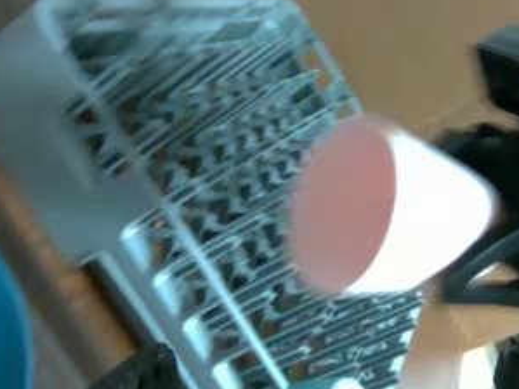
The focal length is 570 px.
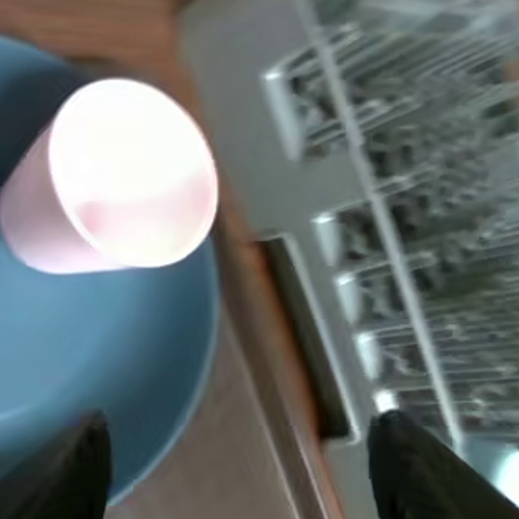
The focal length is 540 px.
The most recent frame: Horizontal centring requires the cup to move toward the right.
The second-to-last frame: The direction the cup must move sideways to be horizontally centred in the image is left.
